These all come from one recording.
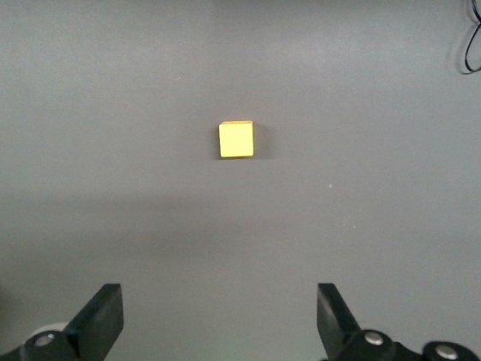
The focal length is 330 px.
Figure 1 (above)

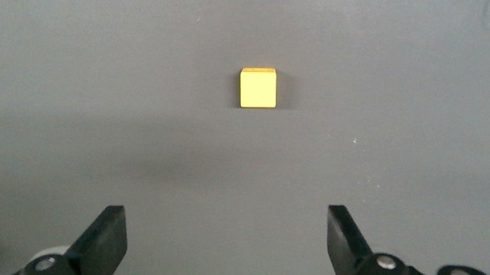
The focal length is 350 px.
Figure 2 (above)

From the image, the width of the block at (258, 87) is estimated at 5 cm.
